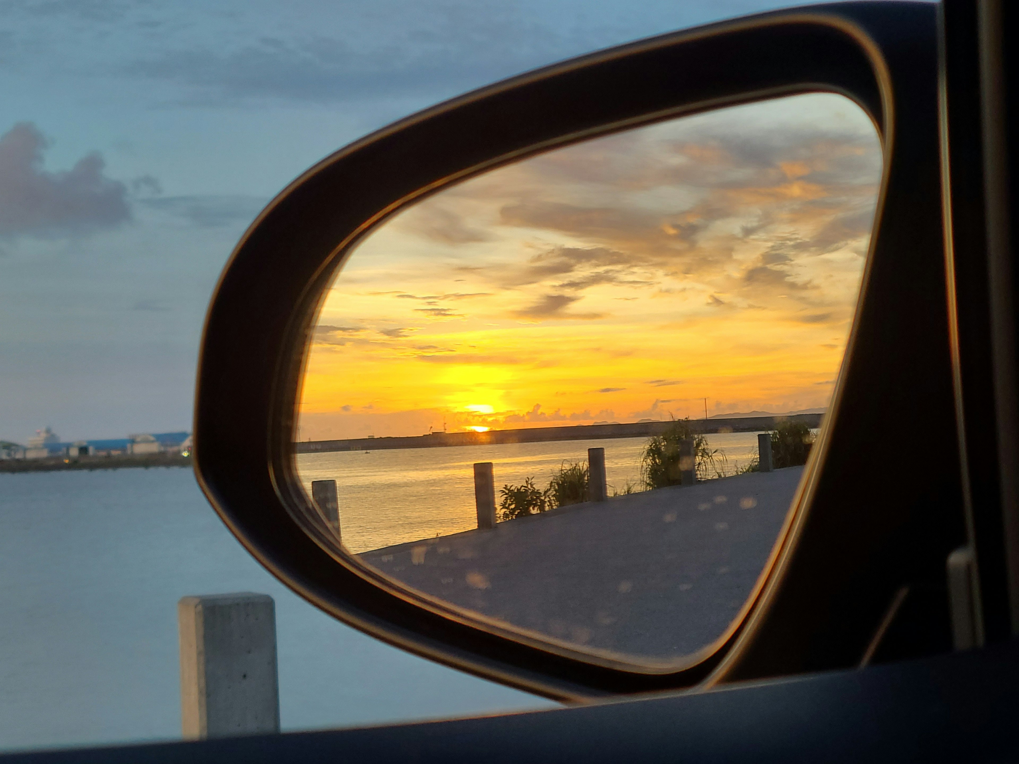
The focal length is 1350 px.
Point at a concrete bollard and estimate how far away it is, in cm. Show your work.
Position in the image: (228, 665)
Edges: (227, 594), (228, 734)
Size in the image = √((228 - 227)² + (734 - 594)²) = 140 px
Real size ≈ 30.0 cm
Distance = focal length · real size / size in the image = 1350 · 30.0 / 140 = 289.3 cm
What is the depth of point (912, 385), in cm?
119.6
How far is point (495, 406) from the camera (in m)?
1.552
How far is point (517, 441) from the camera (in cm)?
151.7
